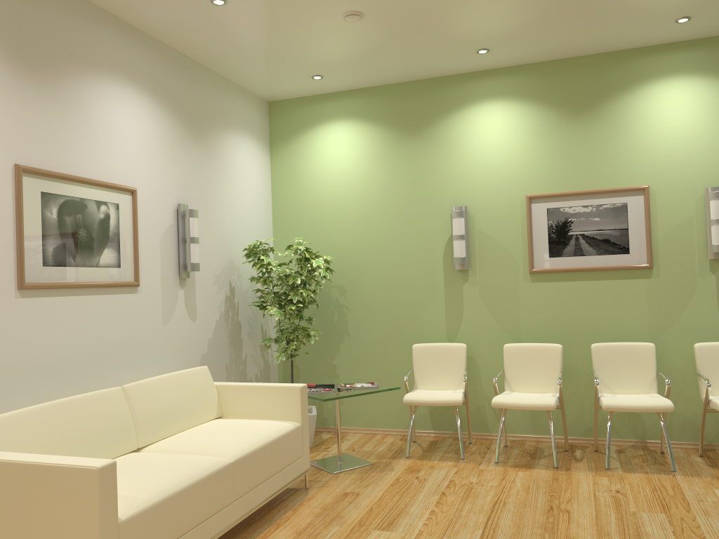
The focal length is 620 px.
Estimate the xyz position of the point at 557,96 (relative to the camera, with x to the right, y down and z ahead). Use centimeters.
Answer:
(174, -152, 546)

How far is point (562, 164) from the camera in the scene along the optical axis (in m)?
5.44

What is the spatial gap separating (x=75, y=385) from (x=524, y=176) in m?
3.96

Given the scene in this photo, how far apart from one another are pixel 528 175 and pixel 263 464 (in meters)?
3.39

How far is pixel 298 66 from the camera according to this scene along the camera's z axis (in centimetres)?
540

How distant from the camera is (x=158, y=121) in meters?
4.67

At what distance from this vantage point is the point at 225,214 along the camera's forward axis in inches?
217

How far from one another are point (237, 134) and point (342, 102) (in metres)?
1.10

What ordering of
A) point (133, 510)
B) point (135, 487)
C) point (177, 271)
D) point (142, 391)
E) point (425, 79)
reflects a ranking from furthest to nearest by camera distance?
point (425, 79)
point (177, 271)
point (142, 391)
point (135, 487)
point (133, 510)

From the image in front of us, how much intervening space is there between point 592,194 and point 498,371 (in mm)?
1755

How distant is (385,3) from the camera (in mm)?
4254

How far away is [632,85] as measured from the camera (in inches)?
207

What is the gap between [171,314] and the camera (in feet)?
15.5

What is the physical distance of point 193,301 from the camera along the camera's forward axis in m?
5.00

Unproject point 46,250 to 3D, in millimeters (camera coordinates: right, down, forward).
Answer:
(-1825, -113, 3632)

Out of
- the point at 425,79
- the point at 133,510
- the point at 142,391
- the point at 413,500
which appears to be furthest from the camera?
the point at 425,79

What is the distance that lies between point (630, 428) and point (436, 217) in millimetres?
2471

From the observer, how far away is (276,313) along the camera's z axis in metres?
5.40

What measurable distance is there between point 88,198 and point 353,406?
3219 mm

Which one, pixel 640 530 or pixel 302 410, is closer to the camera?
pixel 640 530

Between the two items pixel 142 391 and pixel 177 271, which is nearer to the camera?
pixel 142 391

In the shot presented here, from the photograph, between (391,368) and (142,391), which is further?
(391,368)

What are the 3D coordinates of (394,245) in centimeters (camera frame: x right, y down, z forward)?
(34, -22, 594)
